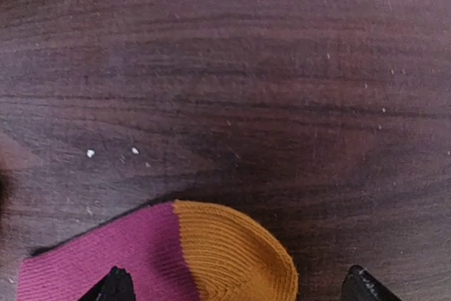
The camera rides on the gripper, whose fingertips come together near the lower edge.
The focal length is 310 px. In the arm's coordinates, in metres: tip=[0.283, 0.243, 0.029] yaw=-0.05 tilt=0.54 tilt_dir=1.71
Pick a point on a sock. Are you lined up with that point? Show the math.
Sock: pixel (215, 278)
Spot straight below the gripper: (241, 269)
Gap right in the picture ≈ -0.011 m
Gap up in the picture ≈ -0.005 m
Picture right, in the arm's axes = (cos(yaw), sin(yaw)) = (cos(-0.05), sin(-0.05)) = (0.999, -0.050)
Picture up, in the arm's axes = (-sin(yaw), cos(yaw)) = (0.050, 0.999)
Move = gap right · picture right + gap up · picture up = -0.011 · (0.999, -0.050) + (-0.005) · (0.050, 0.999) = (-0.011, -0.004) m
Goal = tip + move = (0.283, 0.243) + (-0.011, -0.004) = (0.272, 0.239) m
Length of the move = √((-0.011)² + (-0.004)²) = 0.012 m
Lined up (within 0.02 m)? 0.012 < 0.02, so yes
